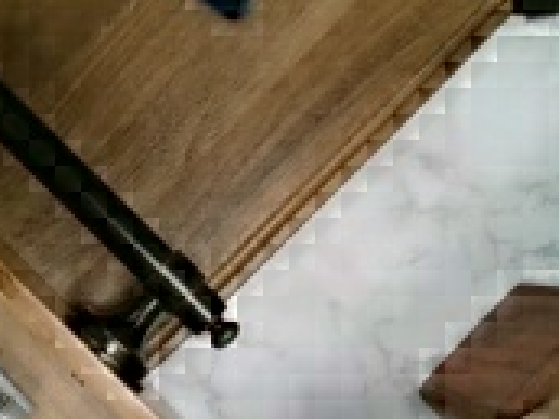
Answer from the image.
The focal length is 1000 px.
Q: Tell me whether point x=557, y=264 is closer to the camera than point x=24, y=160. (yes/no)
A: no
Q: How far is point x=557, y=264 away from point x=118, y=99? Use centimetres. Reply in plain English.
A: It's about 26.0 cm.
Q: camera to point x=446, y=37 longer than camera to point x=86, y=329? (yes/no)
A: yes
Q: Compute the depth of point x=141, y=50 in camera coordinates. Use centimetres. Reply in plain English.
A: About 53.6 cm from the camera.
